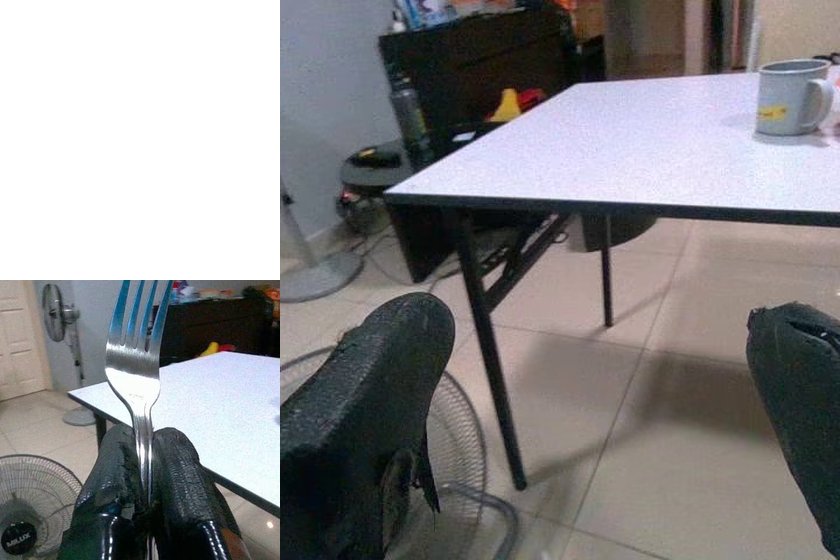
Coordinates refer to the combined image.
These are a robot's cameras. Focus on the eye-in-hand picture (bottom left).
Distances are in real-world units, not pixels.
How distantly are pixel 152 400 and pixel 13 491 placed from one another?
705mm

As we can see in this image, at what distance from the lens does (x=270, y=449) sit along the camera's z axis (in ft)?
1.405

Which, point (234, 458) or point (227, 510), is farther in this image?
point (234, 458)

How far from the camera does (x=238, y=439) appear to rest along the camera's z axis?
1.491ft

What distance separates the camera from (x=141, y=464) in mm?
80

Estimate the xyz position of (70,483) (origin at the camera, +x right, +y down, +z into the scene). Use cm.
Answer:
(-19.6, 18.0, 75.1)

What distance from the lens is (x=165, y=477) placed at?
68 mm

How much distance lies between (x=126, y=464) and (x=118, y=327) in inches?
2.62

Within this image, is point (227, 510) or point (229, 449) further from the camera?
point (229, 449)

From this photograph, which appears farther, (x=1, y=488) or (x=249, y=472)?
(x=1, y=488)

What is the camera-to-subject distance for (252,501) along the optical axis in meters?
0.341

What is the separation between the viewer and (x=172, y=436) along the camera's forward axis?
0.296ft

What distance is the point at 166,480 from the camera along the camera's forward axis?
0.067 m

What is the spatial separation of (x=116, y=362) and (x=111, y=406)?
1.631 feet

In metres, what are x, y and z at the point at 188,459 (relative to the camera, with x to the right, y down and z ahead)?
(0.013, 0.011, 0.073)

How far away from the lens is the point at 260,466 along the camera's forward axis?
0.390 meters

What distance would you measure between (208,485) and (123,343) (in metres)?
0.070
